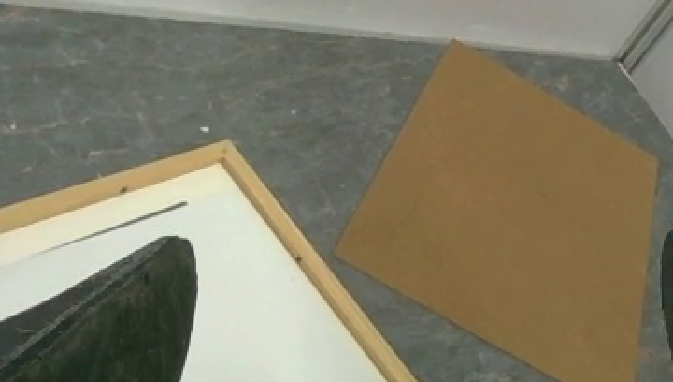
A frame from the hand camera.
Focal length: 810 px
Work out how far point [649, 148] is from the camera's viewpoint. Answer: 100.3 centimeters
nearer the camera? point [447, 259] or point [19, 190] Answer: point [19, 190]
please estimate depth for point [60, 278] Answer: 61.0 centimeters
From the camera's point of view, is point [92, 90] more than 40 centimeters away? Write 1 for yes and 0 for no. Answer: 1
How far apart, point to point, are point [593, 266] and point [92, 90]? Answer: 51.4 centimeters
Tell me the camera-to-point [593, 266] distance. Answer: 81.8 centimeters
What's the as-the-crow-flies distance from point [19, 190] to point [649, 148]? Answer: 73.7 centimeters
